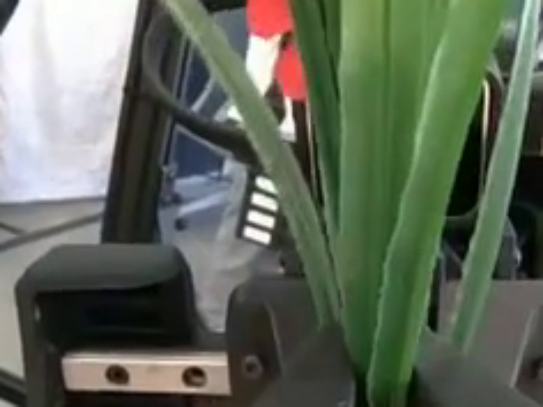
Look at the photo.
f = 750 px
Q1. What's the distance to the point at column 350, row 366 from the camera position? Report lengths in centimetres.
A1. 9.0 cm

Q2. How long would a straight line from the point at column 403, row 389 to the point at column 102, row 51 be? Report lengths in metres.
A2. 3.561 m

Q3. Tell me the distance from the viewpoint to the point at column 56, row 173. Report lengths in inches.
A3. 138.7 in

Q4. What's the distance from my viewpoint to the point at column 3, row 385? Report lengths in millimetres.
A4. 737 mm

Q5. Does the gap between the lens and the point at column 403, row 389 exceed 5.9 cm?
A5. Yep

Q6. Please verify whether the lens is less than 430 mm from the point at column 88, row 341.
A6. Yep

